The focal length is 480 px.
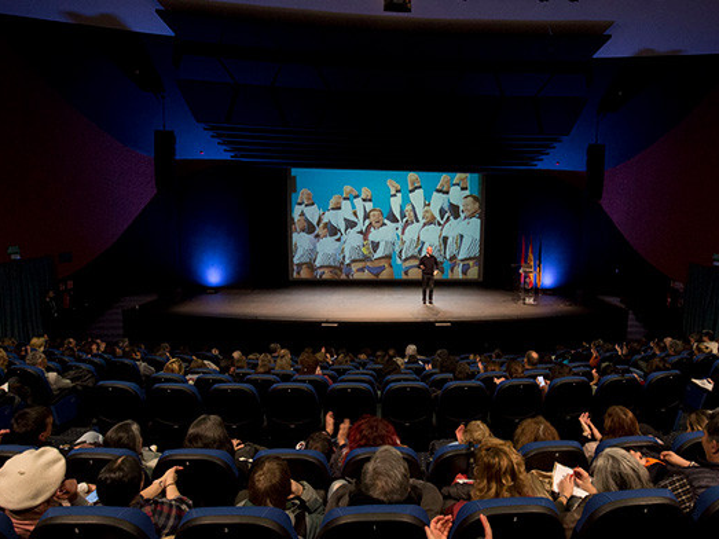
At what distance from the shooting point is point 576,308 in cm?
1222

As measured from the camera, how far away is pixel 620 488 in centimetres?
229

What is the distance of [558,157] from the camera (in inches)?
572

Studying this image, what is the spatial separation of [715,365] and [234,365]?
660 cm

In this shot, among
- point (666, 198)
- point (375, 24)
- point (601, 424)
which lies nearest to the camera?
point (601, 424)

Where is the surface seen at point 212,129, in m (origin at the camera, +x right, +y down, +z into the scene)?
(-3.51, -3.40, 12.33)

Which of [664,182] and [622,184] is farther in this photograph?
[622,184]

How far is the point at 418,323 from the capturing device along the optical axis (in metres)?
10.9

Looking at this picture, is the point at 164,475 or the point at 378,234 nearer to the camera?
the point at 164,475

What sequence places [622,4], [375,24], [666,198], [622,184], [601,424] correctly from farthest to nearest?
[622,184], [666,198], [375,24], [622,4], [601,424]

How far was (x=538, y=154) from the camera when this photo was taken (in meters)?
12.7

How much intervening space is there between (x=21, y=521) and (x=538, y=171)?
16.3m

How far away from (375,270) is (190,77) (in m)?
8.16

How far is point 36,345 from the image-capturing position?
25.7ft

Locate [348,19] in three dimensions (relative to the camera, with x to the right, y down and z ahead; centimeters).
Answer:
(-15, -435, 851)

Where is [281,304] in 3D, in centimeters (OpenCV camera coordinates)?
(-203, 95, 1334)

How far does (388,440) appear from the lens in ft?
10.9

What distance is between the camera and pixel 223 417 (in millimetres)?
5018

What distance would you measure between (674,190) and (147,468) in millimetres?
13469

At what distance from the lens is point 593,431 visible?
3.76m

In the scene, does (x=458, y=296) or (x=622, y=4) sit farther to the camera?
(x=458, y=296)

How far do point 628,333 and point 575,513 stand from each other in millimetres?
13429

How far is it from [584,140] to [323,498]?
1349cm
